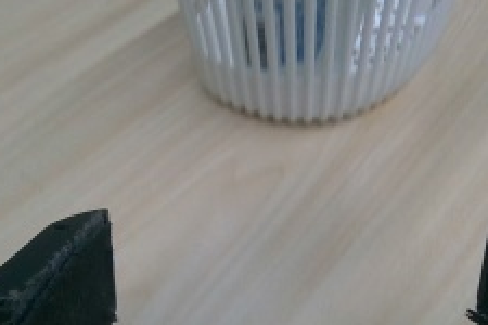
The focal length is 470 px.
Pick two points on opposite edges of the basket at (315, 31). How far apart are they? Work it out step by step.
Real size ≈ 11.3 cm
Edges: (189, 33), (437, 33)
Size in pixels = 437 - 189 = 248 px
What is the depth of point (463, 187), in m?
0.20
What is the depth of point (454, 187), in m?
0.20
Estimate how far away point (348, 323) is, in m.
0.17
